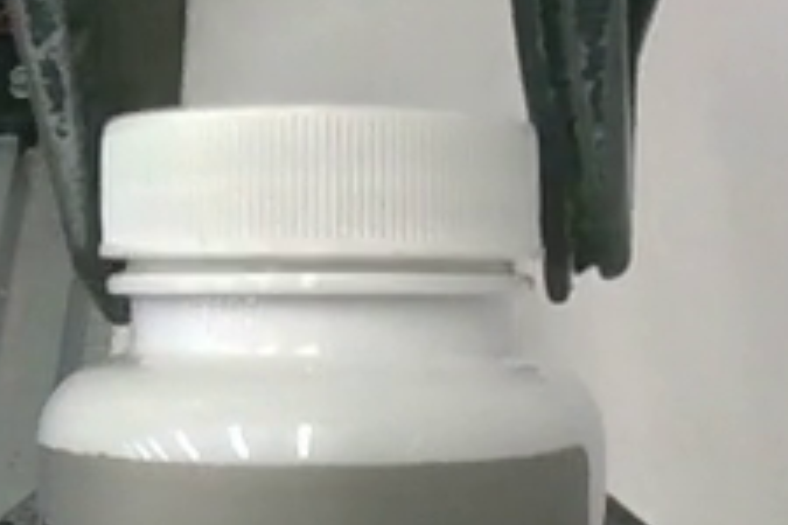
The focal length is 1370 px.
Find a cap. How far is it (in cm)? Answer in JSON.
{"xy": [285, 183], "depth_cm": 10.2}
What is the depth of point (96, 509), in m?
0.104
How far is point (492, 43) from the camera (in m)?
0.522
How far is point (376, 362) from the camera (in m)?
0.103
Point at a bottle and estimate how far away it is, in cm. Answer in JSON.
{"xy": [323, 498], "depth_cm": 9.8}
